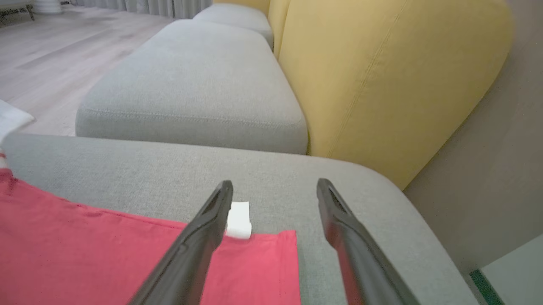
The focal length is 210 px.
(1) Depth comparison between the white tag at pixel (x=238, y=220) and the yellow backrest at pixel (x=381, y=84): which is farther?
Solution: The yellow backrest is farther.
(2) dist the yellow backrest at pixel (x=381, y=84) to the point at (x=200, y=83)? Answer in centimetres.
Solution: ~42.2 centimetres
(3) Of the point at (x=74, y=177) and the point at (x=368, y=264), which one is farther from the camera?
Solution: It would be the point at (x=74, y=177).
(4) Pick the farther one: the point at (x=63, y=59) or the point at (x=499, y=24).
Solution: The point at (x=63, y=59) is further.
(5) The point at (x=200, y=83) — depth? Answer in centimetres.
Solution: I'd estimate 53.4 centimetres.
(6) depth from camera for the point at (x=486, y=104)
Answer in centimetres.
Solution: Around 43.7 centimetres.
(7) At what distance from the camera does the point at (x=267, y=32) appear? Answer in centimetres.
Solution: Roughly 143.0 centimetres from the viewpoint.
